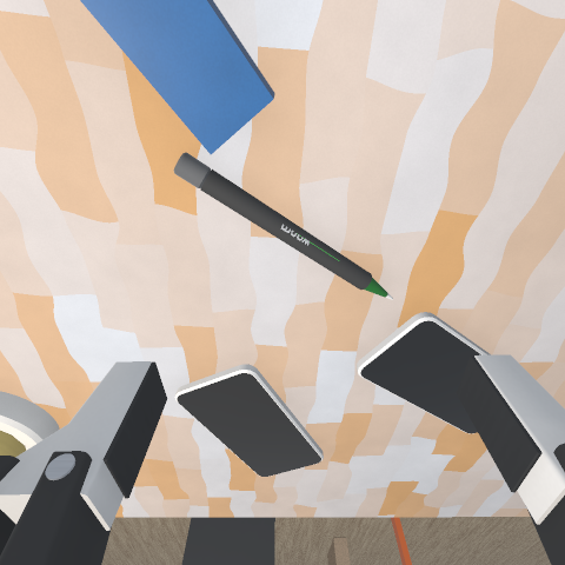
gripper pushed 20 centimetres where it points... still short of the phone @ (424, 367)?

no

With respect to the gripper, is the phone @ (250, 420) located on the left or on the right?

left

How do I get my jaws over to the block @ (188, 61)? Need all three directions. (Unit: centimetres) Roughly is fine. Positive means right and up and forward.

-4, 8, 7

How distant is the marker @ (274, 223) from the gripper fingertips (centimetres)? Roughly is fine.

9

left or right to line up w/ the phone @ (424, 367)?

right

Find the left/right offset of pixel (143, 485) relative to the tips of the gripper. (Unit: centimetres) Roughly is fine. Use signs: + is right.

-16

